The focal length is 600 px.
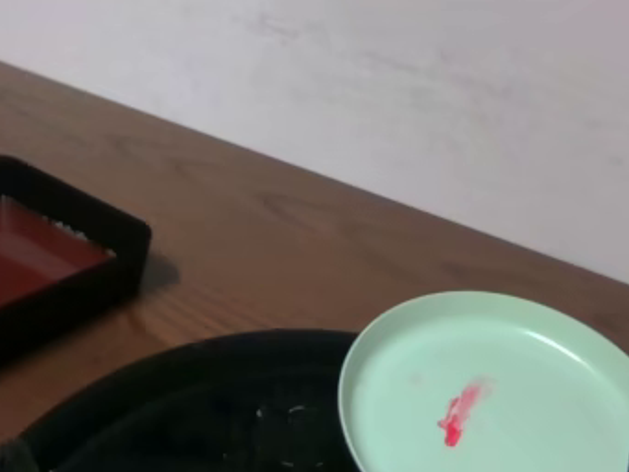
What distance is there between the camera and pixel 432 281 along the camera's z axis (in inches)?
20.21

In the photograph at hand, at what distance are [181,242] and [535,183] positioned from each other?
1.124 ft

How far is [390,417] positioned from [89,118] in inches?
21.36

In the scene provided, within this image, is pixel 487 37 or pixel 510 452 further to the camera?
pixel 487 37

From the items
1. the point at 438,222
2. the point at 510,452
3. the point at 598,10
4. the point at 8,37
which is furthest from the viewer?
the point at 8,37

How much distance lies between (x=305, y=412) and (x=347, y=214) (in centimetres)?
29.1

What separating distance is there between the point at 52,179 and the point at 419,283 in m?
0.30

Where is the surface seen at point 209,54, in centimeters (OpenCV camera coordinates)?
(-12.0, -20.7, 69.2)

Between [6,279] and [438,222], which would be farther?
[438,222]

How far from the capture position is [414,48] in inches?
23.11

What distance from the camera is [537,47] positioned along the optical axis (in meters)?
0.54

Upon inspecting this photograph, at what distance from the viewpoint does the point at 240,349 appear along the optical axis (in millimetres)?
360

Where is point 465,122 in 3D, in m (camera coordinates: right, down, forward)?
(0.149, -0.111, 0.592)

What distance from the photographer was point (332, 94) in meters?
0.64

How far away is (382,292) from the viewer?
48.3 centimetres

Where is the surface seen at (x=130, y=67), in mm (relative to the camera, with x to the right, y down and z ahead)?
(-228, -208, 749)

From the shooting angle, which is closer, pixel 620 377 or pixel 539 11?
pixel 620 377

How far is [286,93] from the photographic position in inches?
26.17

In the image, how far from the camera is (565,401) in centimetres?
35.2

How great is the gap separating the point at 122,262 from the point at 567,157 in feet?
1.36

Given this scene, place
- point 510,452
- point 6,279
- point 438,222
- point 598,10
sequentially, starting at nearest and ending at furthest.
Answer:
point 510,452, point 6,279, point 598,10, point 438,222

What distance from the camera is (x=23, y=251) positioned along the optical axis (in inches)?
17.02

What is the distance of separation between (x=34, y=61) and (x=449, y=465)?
775 millimetres
